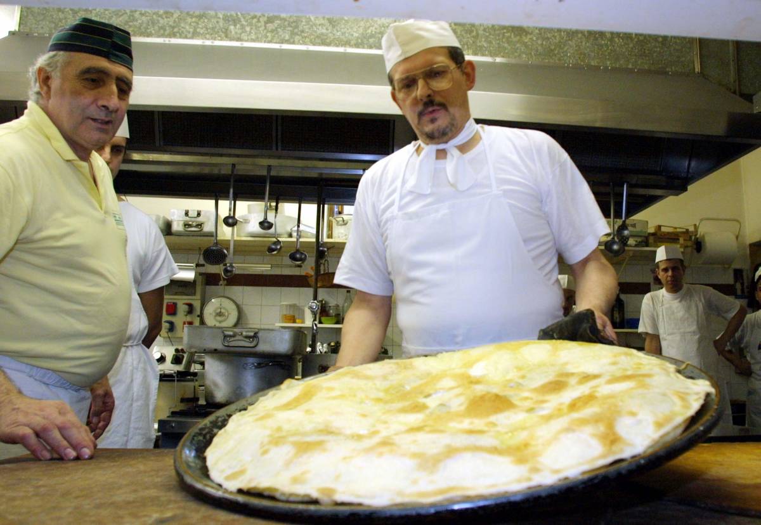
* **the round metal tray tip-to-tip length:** 0.67 m
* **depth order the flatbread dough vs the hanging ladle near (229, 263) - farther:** the hanging ladle
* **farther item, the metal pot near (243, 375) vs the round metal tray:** the metal pot
